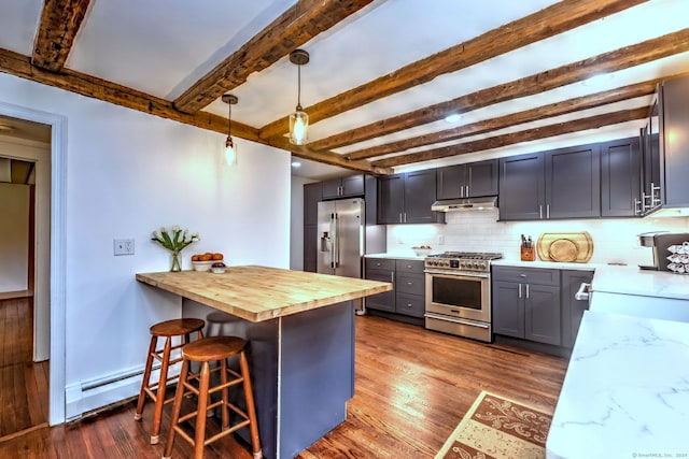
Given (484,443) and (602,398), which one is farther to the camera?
(484,443)

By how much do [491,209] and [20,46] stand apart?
448cm

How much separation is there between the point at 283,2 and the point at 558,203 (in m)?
3.36

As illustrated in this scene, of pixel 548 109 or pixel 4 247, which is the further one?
pixel 4 247

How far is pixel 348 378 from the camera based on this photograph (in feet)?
7.00

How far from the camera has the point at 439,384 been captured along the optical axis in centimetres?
262

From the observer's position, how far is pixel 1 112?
6.49 ft

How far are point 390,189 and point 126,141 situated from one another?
11.3 ft

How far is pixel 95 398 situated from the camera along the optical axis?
2258 millimetres

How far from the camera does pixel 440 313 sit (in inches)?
158

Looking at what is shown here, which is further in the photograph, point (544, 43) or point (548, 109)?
point (548, 109)

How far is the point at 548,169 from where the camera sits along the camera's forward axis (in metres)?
3.59

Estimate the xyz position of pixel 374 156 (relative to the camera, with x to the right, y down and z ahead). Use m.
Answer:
(0.38, -0.94, 4.18)

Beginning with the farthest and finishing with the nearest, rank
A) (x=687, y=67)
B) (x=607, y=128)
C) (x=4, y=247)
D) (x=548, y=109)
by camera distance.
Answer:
(x=4, y=247) → (x=607, y=128) → (x=548, y=109) → (x=687, y=67)

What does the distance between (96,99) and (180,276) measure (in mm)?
1396

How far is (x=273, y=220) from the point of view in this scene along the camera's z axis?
3.42m

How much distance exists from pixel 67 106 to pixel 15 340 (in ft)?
9.85

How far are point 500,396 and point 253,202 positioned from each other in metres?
2.69

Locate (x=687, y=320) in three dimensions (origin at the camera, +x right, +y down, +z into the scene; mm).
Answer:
(1765, 471, 1673)

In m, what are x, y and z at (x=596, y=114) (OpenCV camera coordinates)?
(2.22, -1.01, 2.86)

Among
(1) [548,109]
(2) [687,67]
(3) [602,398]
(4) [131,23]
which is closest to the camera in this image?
(3) [602,398]

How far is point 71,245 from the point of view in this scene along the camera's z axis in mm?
2195

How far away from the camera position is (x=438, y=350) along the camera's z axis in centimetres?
339
